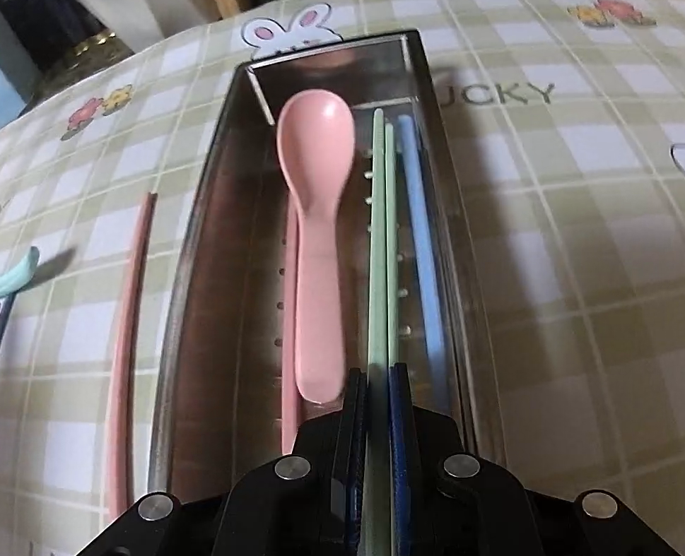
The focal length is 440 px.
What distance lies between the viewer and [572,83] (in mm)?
210

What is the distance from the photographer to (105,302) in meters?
0.199

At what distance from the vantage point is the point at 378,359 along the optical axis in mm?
128

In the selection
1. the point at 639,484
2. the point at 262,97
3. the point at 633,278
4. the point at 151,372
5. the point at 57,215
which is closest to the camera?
the point at 639,484

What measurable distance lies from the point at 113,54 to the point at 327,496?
0.590 meters

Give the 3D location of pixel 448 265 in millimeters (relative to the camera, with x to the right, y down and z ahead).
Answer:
(31, -4, 125)

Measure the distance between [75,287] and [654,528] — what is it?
284mm

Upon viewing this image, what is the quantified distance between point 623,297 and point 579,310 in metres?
0.021

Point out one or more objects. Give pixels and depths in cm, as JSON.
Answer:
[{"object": "pink spoon", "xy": [317, 206], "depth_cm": 17.7}, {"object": "green chopstick", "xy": [378, 347], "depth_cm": 13.0}, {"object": "steel tray", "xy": [200, 249], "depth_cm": 15.0}, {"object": "blue chopstick", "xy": [423, 234], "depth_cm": 17.0}]

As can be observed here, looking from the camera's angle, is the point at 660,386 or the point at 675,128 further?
the point at 675,128

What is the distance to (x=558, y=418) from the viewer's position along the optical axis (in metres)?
0.126

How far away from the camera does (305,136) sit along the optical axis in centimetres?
19.5

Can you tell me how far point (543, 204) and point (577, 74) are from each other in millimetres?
115

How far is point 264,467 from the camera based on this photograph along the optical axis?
79 mm

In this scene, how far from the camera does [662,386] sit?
0.121 m

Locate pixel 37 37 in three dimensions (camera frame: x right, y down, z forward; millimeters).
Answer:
(-478, -366, 473)

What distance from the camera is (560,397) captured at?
0.426 ft

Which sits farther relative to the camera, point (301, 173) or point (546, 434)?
point (301, 173)
